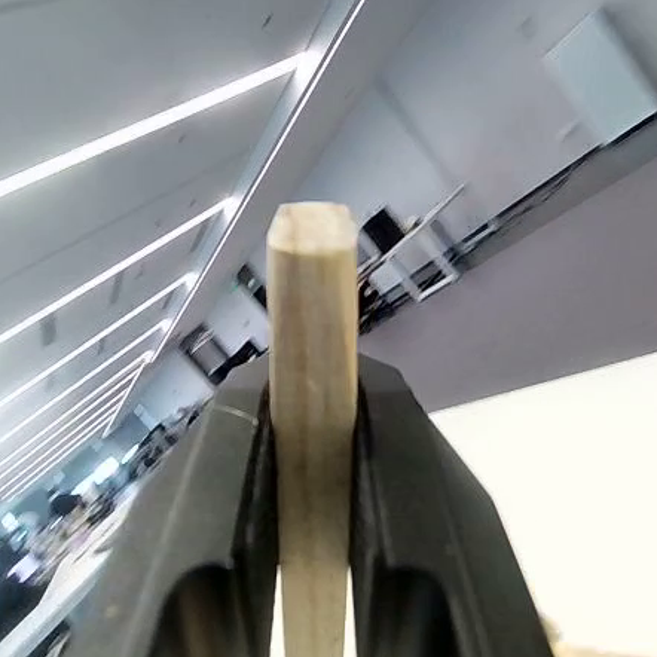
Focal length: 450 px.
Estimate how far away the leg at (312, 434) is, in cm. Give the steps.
Real span ~ 1.2 cm
Opposite edges: (274, 434), (353, 434)
Span in pixels = 353 - 274 = 79 px
Depth = focal length * real span / span in pixels = 450 * 1.2 / 79 = 6.8 cm
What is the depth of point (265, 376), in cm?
7.3
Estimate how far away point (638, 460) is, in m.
0.332
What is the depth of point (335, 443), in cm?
6.6
